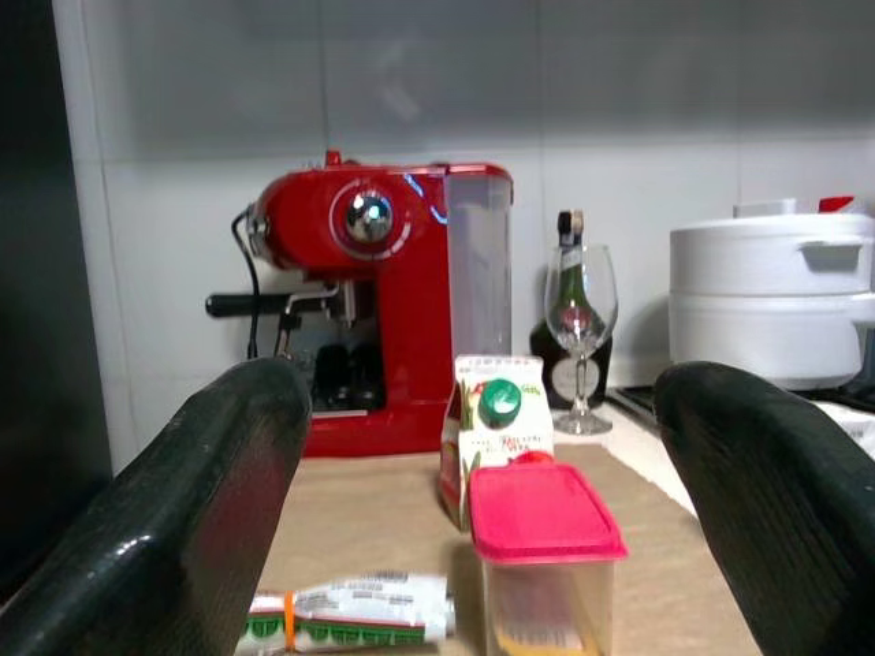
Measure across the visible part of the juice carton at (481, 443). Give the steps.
Actual size ~ 8.3 cm
Opposite edges: (441, 441), (553, 448)
Apparent size = sqrt((553 - 441)**2 + (448 - 441)**2) = 112 px
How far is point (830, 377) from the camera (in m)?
0.539
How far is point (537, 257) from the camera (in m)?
0.743
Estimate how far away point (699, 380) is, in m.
0.089
